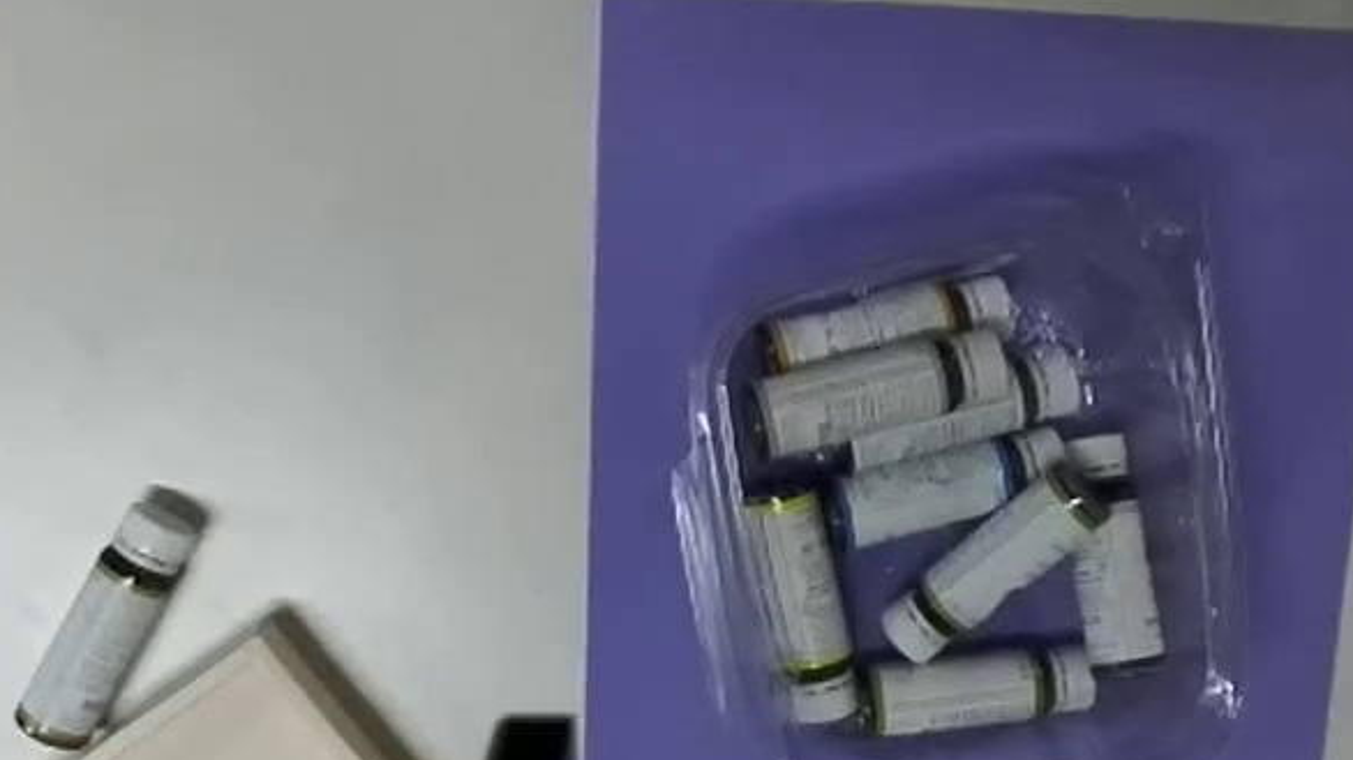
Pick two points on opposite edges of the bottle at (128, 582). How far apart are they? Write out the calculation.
True size ~ 8.9 cm
Opposite edges: (46, 742), (176, 492)
Apparent size = sqrt((176 - 46)**2 + (742 - 492)**2) = 282 px
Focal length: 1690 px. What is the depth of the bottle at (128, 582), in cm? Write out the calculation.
Depth = focal length * true size / apparent size = 1690 * 8.9 / 282 = 53.3 cm
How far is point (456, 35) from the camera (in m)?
0.508
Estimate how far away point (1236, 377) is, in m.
0.565
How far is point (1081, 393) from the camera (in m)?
0.549
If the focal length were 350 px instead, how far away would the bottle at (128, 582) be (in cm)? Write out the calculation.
Depth = focal length * true size / apparent size = 350 * 8.9 / 282 = 11.0 cm
